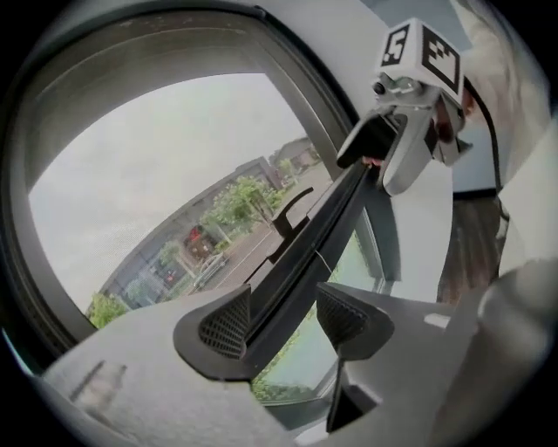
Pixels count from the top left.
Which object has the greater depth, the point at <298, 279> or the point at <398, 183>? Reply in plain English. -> The farther one is the point at <298, 279>.
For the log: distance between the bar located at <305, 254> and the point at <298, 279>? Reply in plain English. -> Close to 4.2 centimetres.
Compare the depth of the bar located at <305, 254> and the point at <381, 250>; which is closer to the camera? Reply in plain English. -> Going with the bar located at <305, 254>.
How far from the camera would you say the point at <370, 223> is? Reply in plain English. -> The point at <370, 223> sits about 58.5 centimetres away.
